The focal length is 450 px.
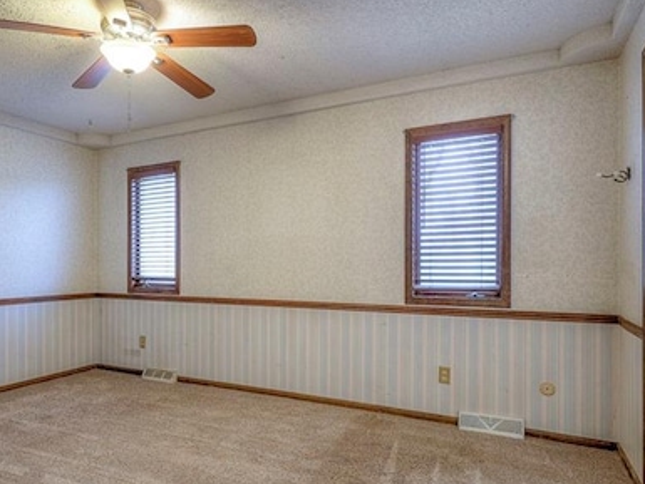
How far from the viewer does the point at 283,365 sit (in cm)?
403

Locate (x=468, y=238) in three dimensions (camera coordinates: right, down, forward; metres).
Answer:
(1.05, -0.02, 3.52)

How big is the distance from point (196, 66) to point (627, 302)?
10.4 ft

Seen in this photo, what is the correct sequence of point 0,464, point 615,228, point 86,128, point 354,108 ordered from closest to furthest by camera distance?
point 0,464, point 615,228, point 354,108, point 86,128

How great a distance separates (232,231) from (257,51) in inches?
70.6

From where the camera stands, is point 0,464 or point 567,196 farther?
point 567,196

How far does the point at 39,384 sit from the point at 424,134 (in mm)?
4234

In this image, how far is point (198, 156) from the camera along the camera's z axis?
4.48 m

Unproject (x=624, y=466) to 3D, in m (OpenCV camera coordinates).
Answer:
(1.73, 1.32, 2.86)

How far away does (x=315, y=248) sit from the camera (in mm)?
3972

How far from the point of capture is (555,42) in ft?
10.4

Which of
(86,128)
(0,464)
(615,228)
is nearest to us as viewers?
(0,464)

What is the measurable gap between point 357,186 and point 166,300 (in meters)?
2.31

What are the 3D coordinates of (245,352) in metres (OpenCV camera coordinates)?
(-0.75, 1.05, 4.18)

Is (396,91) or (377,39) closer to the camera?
(377,39)

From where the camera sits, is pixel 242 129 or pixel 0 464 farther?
pixel 242 129

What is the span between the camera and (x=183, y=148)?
4.56 meters

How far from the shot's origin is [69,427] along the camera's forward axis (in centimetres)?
302

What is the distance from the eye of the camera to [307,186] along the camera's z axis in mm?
4015

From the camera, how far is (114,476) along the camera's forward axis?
2354mm

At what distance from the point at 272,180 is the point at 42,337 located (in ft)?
9.41

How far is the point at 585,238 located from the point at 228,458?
8.94ft

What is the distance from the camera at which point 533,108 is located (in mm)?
3383
